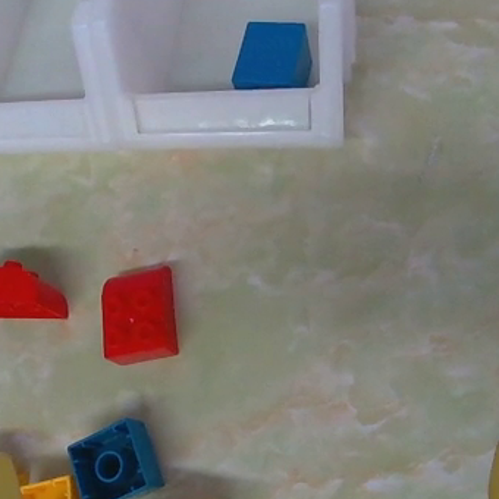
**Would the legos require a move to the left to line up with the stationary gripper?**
No.

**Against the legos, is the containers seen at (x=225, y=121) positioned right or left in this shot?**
Right.

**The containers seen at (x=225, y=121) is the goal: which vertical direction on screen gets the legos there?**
Up.

